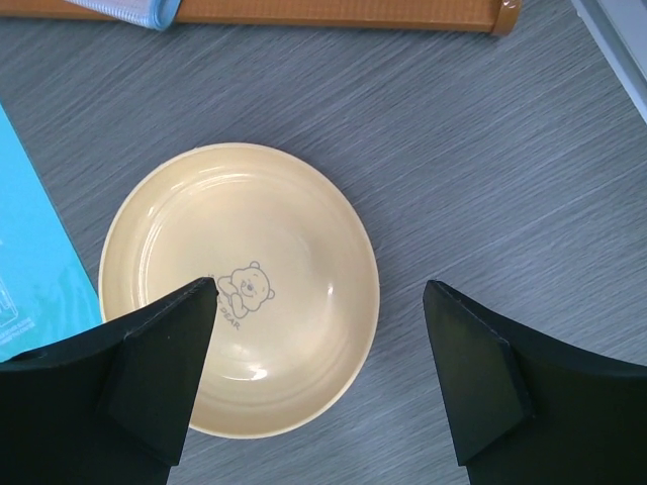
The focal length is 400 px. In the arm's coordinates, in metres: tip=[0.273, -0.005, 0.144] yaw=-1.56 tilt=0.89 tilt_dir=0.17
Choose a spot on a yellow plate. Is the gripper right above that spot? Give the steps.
Yellow plate: pixel (244, 214)
Where the gripper would land: (354, 269)
Offset right in the image ≈ -0.080 m
Offset up in the image ≈ 0.037 m
Image right, in the arm's axes = (cos(yaw), sin(yaw)) = (cos(-1.56), sin(-1.56)) = (0.011, -1.000)
Image up, in the arm's axes = (-sin(yaw), cos(yaw)) = (1.000, 0.011)
Move = offset right · image right + offset up · image up = -0.080 · (0.011, -1.000) + 0.037 · (1.000, 0.011) = (0.036, 0.080) m
Target = tip + move = (0.273, -0.005) + (0.036, 0.080) = (0.309, 0.075) m
Distance to move = √(0.036² + 0.080²) = 0.088 m
Lined up (within 0.02 m)? 0.088 ≥ 0.02, so no
